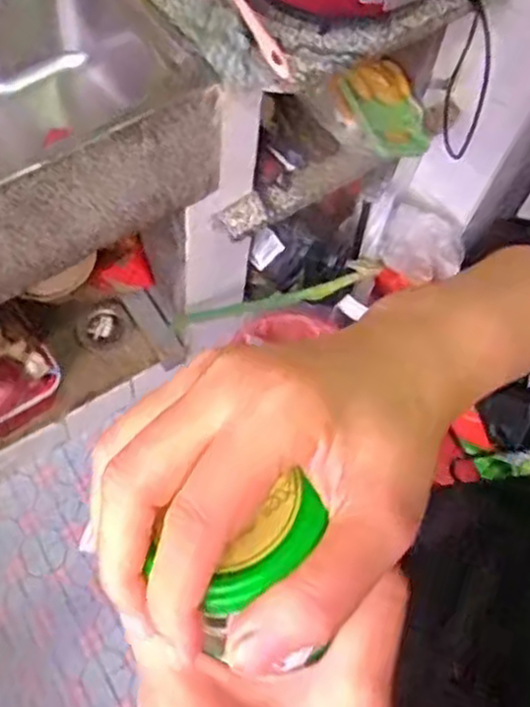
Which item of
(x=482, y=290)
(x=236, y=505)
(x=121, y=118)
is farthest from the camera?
(x=121, y=118)

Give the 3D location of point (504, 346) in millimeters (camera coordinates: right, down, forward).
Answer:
(95, -5, 310)

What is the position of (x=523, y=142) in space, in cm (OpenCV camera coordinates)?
(43.7, -36.1, 125.9)

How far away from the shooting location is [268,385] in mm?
241

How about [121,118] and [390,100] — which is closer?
[121,118]

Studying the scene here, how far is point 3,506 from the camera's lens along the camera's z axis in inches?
54.85

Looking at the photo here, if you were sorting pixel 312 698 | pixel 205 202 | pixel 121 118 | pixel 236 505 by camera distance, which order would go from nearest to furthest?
pixel 236 505 < pixel 312 698 < pixel 121 118 < pixel 205 202

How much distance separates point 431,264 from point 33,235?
30.00 inches

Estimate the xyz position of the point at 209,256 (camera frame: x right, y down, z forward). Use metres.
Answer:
(-0.093, -0.163, 1.219)

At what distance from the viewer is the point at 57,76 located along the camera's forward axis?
104.9cm

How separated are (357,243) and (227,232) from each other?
326 millimetres

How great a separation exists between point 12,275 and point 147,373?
1.826 ft

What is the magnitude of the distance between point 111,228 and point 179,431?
797 mm

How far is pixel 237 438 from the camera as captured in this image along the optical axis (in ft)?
0.776

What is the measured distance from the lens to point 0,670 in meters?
1.367

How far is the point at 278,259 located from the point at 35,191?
0.565 m

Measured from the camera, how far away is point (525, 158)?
128.9 centimetres

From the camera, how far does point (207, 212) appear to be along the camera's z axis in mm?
1128

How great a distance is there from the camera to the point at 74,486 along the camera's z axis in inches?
57.13

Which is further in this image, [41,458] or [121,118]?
[41,458]

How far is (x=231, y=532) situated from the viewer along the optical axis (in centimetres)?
23.7

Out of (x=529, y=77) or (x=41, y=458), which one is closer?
(x=529, y=77)

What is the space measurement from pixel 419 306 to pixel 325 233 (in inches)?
41.71
